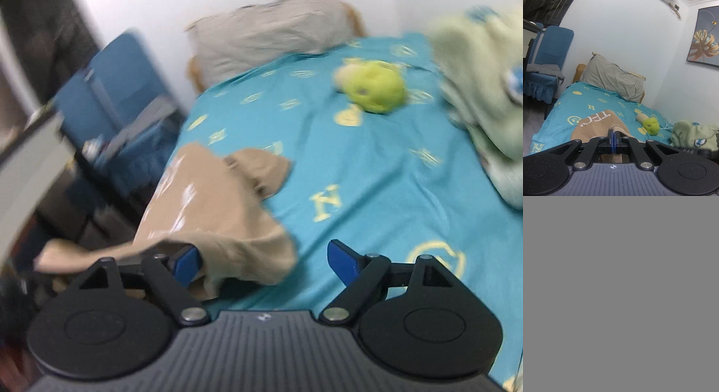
[INFO] the tan garment at (596,123) or the grey pillow at (612,80) in front: The tan garment.
[INFO] the pale green blanket at (694,134) z distance from camera: 48cm.
[INFO] far object the point at (599,142) vs the point at (624,34): The point at (624,34).
[INFO] depth reading for the point at (613,72): 113cm.
[INFO] distance from camera to the green plush toy at (651,126): 67cm.
